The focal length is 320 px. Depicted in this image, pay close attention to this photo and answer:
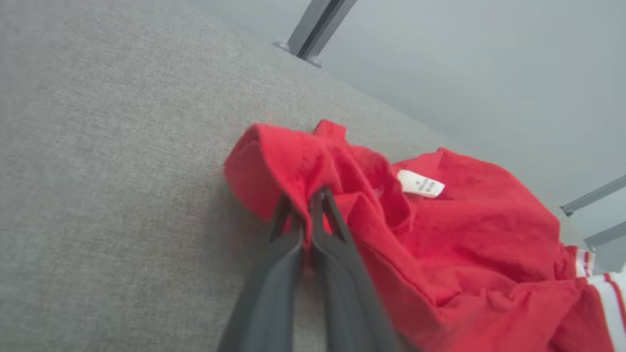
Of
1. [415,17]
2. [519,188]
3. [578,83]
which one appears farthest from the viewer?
[578,83]

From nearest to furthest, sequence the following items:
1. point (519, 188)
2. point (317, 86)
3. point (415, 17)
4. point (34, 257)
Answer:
point (34, 257) < point (519, 188) < point (317, 86) < point (415, 17)

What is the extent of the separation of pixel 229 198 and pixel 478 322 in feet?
0.509

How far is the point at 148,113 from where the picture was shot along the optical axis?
18.6 cm

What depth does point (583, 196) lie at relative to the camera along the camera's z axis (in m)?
1.016

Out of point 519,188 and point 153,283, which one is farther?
point 519,188

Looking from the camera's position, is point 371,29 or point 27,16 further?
point 371,29

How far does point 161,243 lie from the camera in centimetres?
15.0

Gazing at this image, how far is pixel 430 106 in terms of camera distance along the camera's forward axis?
74.6 centimetres

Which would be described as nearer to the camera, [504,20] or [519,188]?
[519,188]

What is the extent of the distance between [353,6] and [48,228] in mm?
582

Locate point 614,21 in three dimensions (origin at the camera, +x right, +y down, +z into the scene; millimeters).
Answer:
(587, -301, 589)

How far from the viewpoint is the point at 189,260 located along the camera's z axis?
0.499 ft

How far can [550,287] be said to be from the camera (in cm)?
19.5

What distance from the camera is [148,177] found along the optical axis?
0.163 metres

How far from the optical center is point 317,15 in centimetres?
57.8

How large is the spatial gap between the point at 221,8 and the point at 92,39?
16.32 inches

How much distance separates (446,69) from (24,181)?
28.07 inches

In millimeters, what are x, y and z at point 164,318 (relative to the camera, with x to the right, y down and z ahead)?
(-63, 60, 134)

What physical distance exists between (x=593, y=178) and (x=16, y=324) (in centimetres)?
128.7

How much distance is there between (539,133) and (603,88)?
6.36 inches

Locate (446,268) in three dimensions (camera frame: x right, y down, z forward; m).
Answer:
(0.089, 0.062, 0.214)

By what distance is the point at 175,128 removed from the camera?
191 millimetres
